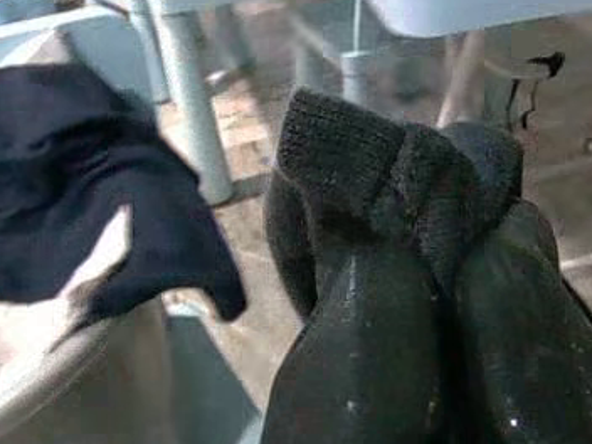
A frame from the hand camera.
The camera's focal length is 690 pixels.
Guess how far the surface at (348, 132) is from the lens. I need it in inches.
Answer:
That's 3 in.
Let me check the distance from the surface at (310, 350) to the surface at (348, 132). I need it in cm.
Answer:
It comes to 3 cm.
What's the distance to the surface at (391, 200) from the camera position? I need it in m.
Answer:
Approximately 0.08 m.
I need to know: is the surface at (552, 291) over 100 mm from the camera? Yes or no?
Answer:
No.
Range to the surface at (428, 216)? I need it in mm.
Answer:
I'd say 78 mm.
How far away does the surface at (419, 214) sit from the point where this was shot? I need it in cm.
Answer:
Looks like 8 cm.
